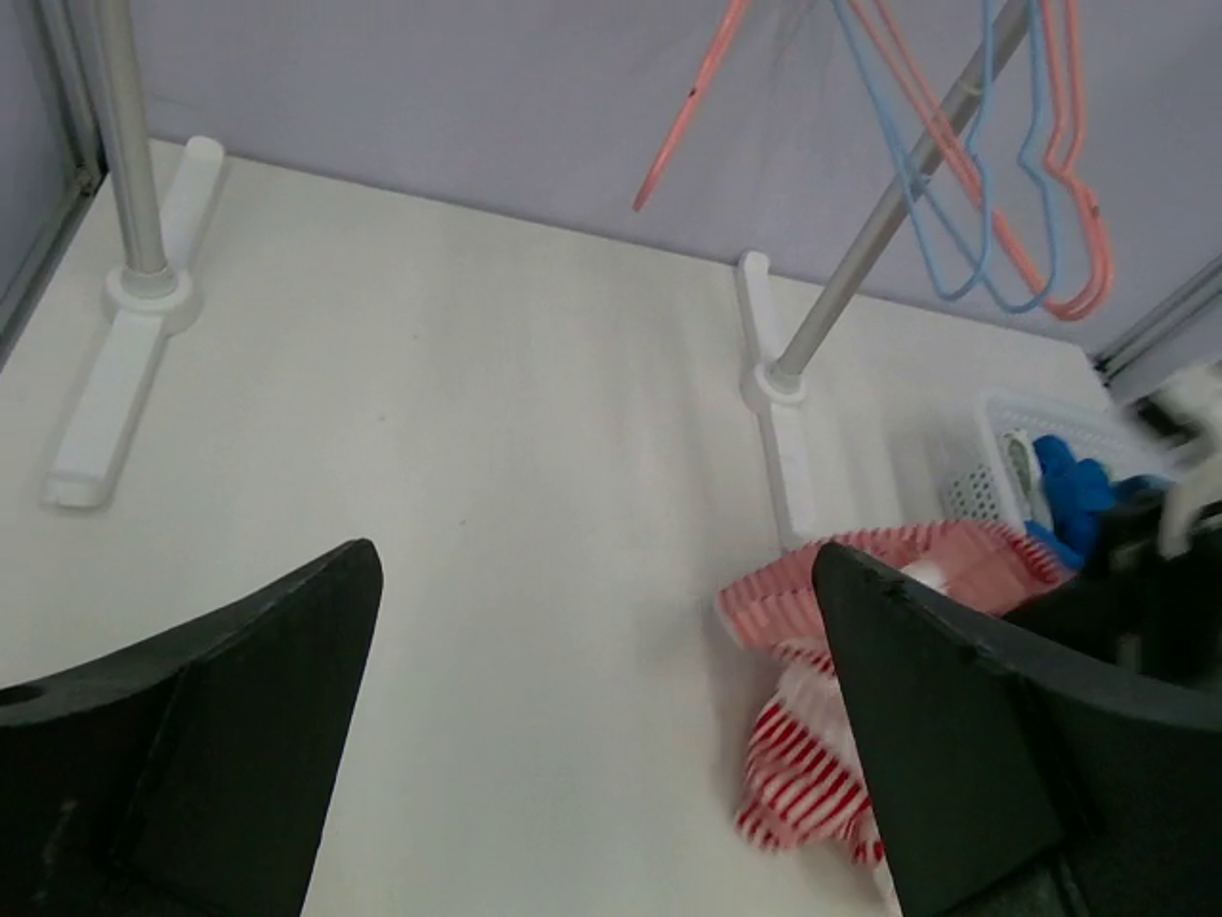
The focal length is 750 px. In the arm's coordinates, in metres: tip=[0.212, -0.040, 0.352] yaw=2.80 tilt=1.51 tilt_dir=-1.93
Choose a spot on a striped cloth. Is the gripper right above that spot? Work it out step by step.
Striped cloth: at (804, 784)
Spot straight below the gripper: (418, 849)
Error right in the image ≈ 0.225 m
Error up in the image ≈ 0.045 m
Image right, in the arm's axes = (cos(yaw), sin(yaw)) = (cos(2.80), sin(2.80)) = (-0.942, 0.335)
Image up, in the arm's axes = (-sin(yaw), cos(yaw)) = (-0.335, -0.942)
Move = error right · image right + error up · image up = 0.225 · (-0.942, 0.335) + 0.045 · (-0.335, -0.942) = (-0.227, 0.033) m
New position = tip + move = (0.212, -0.040) + (-0.227, 0.033) = (-0.015, -0.007) m
Length of the move = √((-0.227)² + 0.033²) = 0.229 m
Lined up (within 0.02 m)? 0.229 ≥ 0.02, so no
